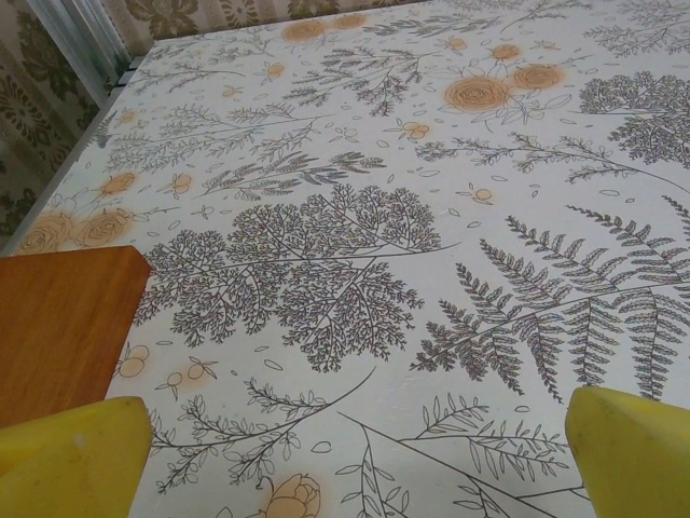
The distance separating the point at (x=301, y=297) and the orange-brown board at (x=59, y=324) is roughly 106 mm.
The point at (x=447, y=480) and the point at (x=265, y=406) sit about 71 mm from each other.
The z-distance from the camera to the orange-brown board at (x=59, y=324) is 182 mm.
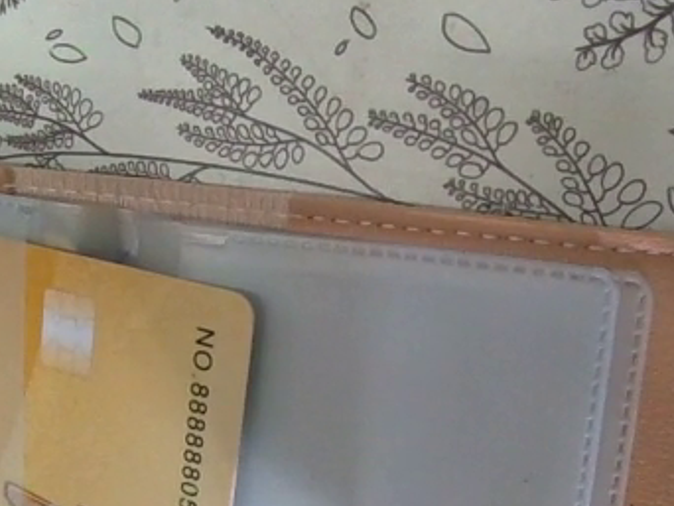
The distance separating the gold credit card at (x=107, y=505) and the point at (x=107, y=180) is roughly 46 mm.
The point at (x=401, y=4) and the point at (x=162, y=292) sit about 48 mm from each other.
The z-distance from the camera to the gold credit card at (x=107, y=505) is 108 mm.
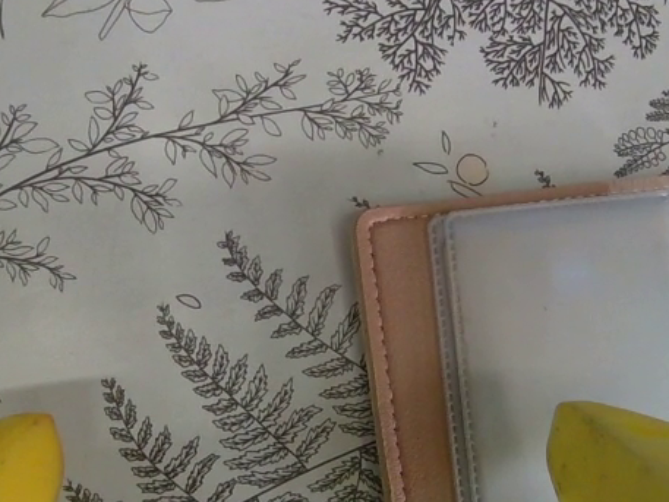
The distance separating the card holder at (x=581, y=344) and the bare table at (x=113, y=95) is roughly 116 mm.
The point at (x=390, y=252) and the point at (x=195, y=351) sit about 46 mm from each other.
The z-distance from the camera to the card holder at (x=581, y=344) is 131 mm.
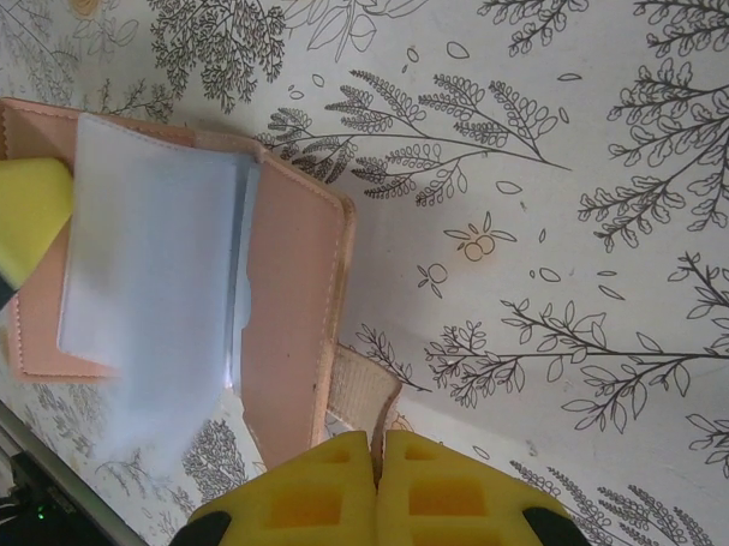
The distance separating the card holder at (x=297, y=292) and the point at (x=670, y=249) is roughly 91 mm.
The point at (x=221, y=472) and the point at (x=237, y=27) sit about 192 mm from each other.
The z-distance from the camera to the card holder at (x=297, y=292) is 133 mm.
